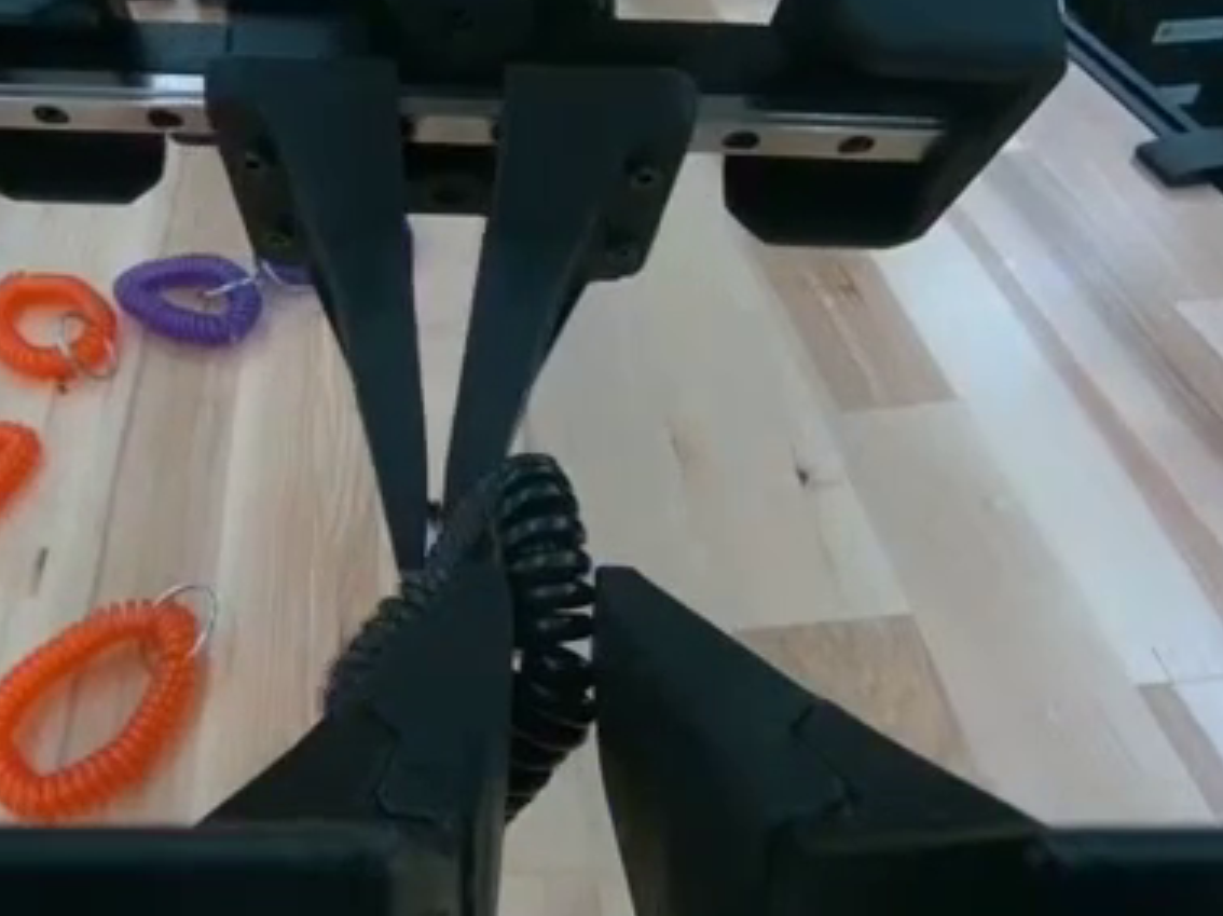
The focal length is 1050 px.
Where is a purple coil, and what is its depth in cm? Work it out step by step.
Location: (198, 270)
Edges: (118, 299), (260, 299)
Size in pixels = 260 - 118 = 142 px
Real size ≈ 5.1 cm
Depth = focal length * real size / size in pixels = 1050 * 5.1 / 142 = 37.7 cm
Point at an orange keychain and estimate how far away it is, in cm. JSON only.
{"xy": [59, 794], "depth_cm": 24.1}
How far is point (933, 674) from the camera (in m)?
0.26
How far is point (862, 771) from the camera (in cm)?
6.5
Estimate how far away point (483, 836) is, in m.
0.07
